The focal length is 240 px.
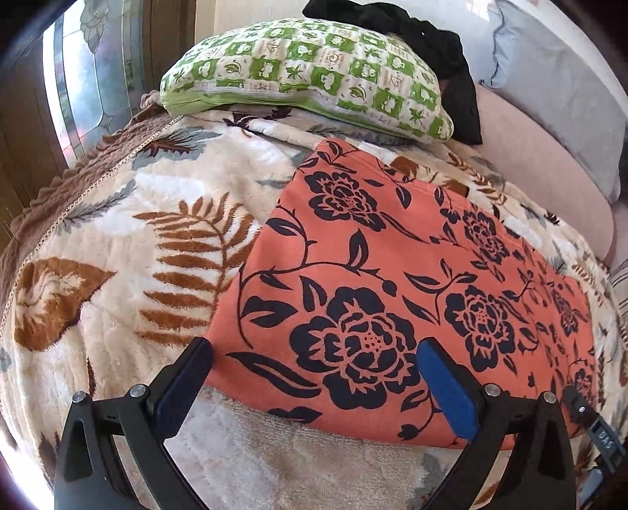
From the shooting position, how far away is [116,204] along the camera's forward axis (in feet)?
0.65

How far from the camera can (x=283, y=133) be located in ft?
0.94

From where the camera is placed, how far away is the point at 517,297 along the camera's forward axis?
0.18 m

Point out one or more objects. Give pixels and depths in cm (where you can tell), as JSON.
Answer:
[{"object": "cream leaf-patterned blanket", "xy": [117, 243], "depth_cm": 17.0}, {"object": "black cloth", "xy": [431, 51]}, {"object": "window", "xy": [90, 71]}, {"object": "green-and-white checked pillow", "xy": [306, 75], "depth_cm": 26.2}]

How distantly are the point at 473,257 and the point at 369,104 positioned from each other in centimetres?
25.6

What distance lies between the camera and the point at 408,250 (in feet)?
0.58

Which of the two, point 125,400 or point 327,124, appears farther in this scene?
point 327,124

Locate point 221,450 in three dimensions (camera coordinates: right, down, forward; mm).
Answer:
(-51, 101, 99)

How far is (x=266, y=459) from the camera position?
101 mm

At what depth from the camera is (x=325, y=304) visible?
139 mm

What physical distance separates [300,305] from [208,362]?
0.198ft

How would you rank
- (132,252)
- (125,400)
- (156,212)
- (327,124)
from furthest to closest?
(327,124) → (156,212) → (132,252) → (125,400)

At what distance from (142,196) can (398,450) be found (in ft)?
1.07

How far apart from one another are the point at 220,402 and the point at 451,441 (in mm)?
142

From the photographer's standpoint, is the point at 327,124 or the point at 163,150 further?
the point at 327,124

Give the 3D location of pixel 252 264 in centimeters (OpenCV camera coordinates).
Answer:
(-3.7, -0.3, 14.4)

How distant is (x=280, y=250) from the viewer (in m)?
0.15

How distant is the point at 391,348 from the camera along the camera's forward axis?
0.419 ft
